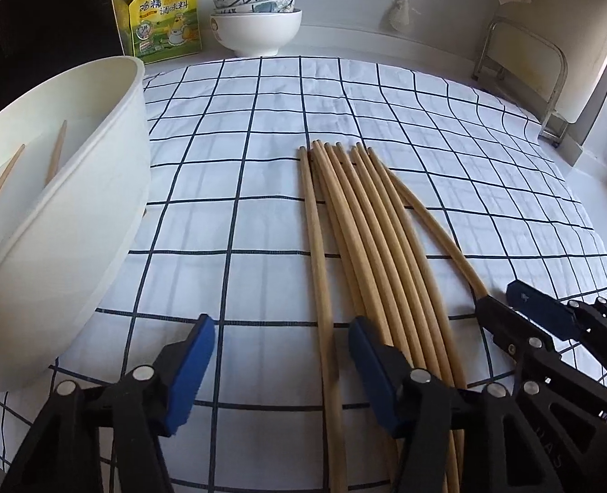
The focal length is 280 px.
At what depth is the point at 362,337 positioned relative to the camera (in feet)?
0.327

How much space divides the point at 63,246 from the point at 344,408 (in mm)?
130

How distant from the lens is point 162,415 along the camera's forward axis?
0.059 m

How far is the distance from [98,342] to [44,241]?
2.76 inches

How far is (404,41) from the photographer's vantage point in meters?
0.385

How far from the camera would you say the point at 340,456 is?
3.59 inches

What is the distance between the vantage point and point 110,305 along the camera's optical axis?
0.120 meters

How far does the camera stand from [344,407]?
0.104 m

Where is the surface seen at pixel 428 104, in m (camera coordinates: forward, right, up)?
(0.281, 0.155, 0.171)

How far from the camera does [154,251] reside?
142mm

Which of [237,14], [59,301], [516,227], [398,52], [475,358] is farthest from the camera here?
[398,52]

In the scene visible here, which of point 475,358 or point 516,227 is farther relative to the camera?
point 516,227

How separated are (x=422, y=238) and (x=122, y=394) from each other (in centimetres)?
17.0

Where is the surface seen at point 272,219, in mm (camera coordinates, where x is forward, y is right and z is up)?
(159, -18, 16)

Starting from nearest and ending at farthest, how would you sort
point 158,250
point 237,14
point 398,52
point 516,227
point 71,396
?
1. point 71,396
2. point 158,250
3. point 516,227
4. point 237,14
5. point 398,52

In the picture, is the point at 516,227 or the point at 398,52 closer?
the point at 516,227

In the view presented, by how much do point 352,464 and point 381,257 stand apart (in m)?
0.104

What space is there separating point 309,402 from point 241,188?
0.130 metres

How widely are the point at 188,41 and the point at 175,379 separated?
1.643ft

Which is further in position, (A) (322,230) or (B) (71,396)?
(A) (322,230)

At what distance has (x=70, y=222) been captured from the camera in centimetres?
7.4

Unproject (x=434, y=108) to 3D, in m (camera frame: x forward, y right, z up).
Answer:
(0.280, 0.162, 0.166)

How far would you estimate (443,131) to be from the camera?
24.8cm
